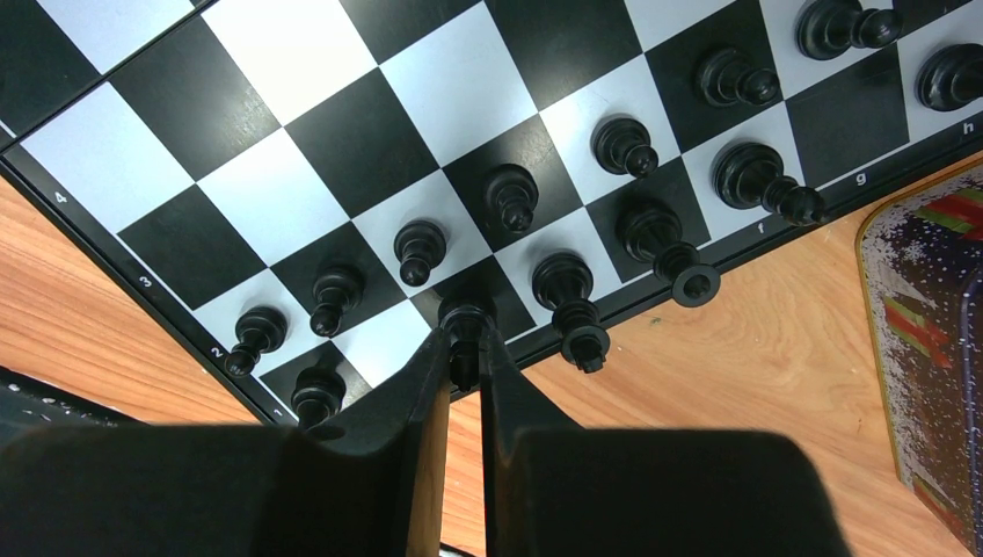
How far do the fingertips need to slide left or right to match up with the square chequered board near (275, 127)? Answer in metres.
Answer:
Left 0.052 metres.
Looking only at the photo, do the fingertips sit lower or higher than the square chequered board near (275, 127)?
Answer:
Lower.
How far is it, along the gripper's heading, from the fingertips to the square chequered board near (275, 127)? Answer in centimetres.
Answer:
3.7 centimetres.
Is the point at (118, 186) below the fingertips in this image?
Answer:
No.
